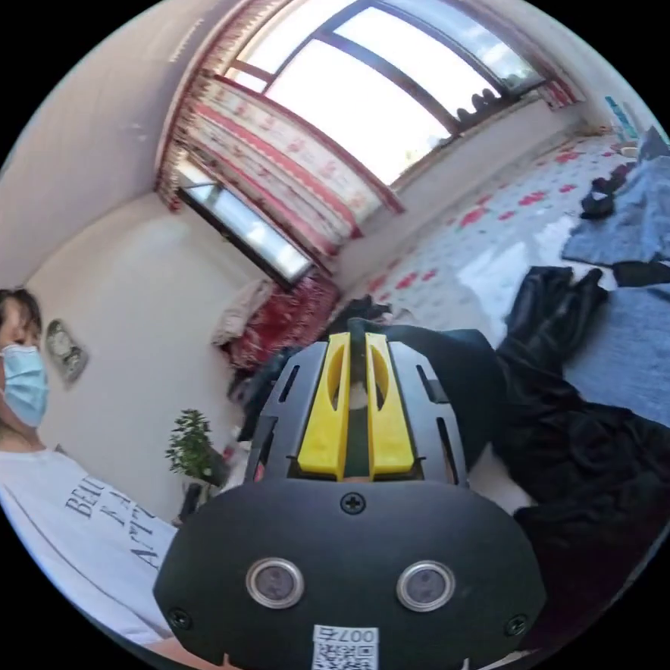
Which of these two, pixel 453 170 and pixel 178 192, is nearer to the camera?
pixel 453 170

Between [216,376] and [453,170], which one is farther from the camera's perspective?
[216,376]

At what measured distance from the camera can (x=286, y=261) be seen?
200.0cm

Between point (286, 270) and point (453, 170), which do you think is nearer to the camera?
point (453, 170)

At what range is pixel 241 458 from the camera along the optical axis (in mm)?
1266

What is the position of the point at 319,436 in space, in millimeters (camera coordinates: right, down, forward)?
(-5, 34, 67)

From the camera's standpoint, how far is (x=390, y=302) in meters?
1.166

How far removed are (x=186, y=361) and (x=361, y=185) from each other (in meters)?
2.078

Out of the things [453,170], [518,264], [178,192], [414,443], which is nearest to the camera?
[414,443]

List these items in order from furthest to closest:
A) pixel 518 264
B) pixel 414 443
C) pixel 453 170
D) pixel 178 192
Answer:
pixel 178 192 > pixel 453 170 > pixel 518 264 > pixel 414 443

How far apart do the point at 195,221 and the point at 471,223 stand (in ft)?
9.266

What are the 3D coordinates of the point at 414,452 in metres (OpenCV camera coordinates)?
(0.025, 0.037, 0.059)

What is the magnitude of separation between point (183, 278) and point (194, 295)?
0.227m

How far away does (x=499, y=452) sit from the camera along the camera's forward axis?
289 mm

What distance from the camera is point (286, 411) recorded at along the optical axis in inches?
2.96

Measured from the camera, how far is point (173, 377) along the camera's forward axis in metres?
1.507

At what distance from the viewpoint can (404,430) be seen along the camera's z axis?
66 millimetres

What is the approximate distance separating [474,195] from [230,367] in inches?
98.72

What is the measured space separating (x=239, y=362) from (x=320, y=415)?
1.819 metres

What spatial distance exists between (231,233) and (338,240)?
3.166 feet

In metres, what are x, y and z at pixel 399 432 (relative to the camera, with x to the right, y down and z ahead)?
(0.021, 0.033, 0.065)

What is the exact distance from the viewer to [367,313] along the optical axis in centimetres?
80.9

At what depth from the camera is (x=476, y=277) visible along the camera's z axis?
69.9 centimetres
